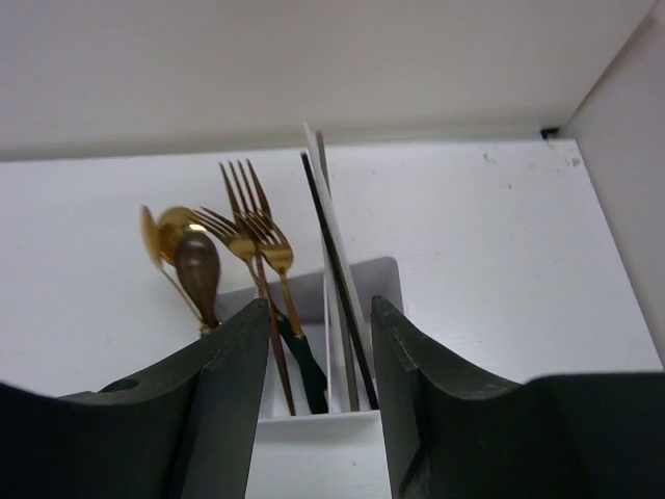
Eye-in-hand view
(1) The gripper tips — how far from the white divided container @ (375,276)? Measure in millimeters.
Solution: 138 millimeters.
